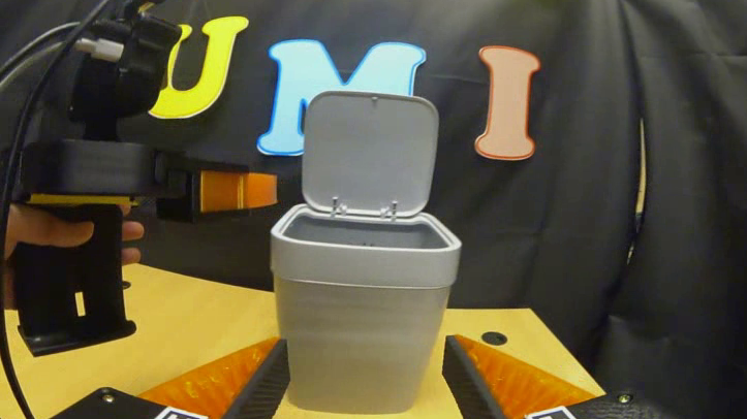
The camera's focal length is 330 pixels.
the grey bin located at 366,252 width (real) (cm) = 18.1
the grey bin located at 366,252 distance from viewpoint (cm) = 29.1
